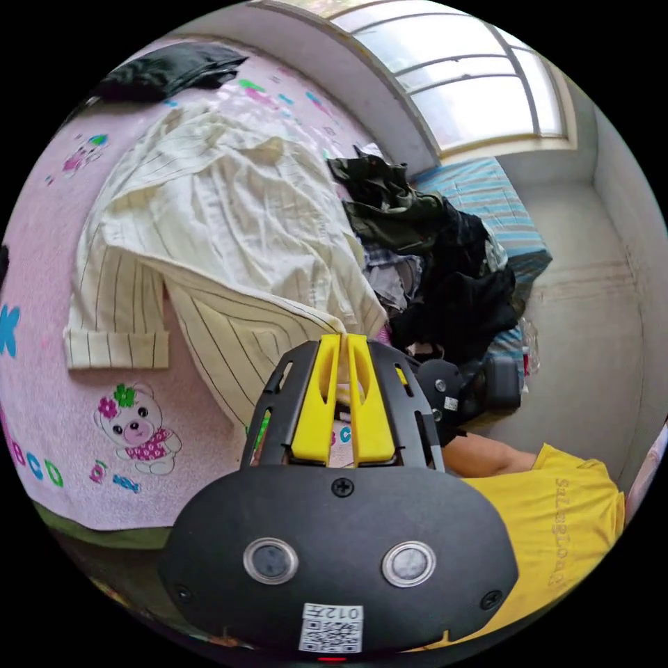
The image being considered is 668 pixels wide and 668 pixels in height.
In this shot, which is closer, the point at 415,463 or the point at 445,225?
the point at 415,463

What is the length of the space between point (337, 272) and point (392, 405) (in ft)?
1.19

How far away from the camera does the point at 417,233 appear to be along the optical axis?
0.53 metres

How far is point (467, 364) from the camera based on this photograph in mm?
912

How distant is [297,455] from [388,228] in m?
0.63

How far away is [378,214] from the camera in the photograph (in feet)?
1.72

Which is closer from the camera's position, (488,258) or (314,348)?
(314,348)

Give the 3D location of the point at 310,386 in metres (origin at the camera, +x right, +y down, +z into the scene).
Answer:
(-0.012, 0.021, 0.086)

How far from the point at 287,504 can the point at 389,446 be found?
40 mm

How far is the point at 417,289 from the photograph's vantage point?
0.62 m

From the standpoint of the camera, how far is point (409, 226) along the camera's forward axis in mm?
527

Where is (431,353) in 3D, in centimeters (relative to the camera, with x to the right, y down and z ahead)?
(37.1, 5.5, 72.6)

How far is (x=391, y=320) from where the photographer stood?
602 mm

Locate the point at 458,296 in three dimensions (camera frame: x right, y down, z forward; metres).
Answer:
(0.409, -0.149, 0.581)

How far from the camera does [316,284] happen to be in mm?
339

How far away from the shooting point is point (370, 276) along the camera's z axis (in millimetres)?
555

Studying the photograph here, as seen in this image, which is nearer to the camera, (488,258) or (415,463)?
(415,463)

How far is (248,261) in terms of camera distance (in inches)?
9.96

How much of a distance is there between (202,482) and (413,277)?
709 mm

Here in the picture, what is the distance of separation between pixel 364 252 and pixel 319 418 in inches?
21.94

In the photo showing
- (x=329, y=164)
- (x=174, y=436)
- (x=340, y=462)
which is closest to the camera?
(x=174, y=436)

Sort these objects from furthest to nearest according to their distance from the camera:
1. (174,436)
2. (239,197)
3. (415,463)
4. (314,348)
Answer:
(239,197)
(174,436)
(314,348)
(415,463)

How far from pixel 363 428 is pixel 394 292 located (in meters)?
0.56
